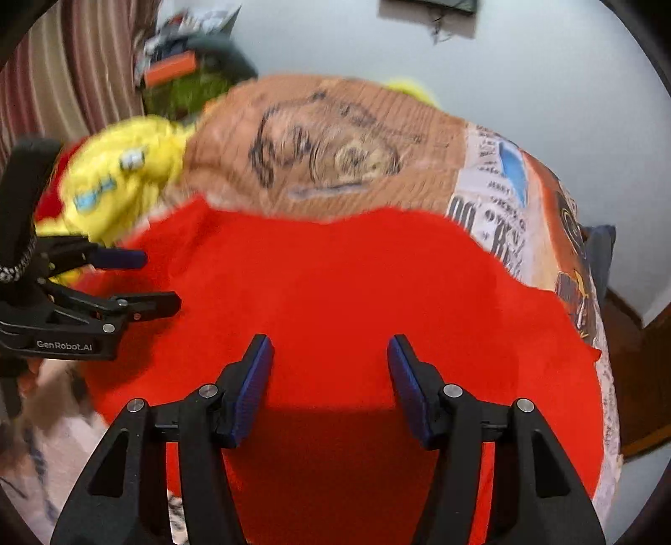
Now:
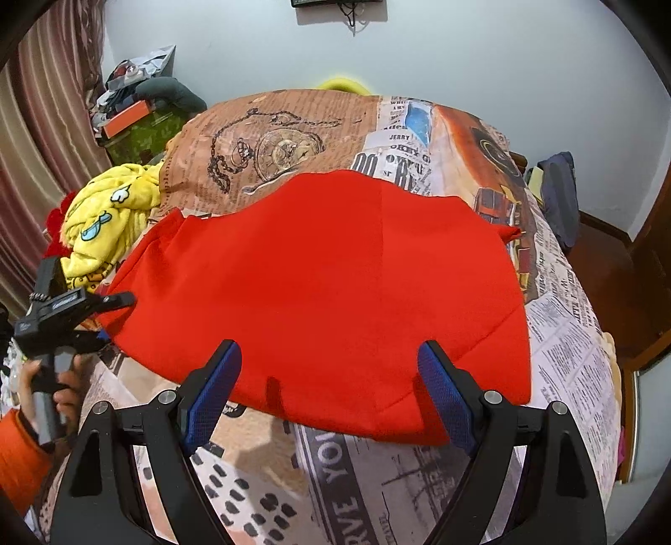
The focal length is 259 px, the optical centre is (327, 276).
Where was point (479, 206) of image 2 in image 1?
[558, 297]
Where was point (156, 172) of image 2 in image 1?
[184, 138]
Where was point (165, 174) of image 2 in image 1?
[194, 144]
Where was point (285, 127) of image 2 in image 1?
[357, 126]
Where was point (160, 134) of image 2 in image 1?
[202, 93]
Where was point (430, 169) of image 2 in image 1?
[525, 240]
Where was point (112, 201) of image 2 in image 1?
[122, 168]
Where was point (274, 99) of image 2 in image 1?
[348, 87]
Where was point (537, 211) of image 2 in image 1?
[597, 306]
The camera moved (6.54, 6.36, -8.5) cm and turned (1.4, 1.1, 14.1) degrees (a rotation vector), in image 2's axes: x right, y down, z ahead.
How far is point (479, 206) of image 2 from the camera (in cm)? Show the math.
Match in image 1: (558, 297)
Lens distortion: too large to triangulate
Estimated depth ≈ 32.4 cm
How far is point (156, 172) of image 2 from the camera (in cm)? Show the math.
Match in image 1: (184, 138)
Lens distortion: too large to triangulate
Estimated depth ≈ 42.2 cm
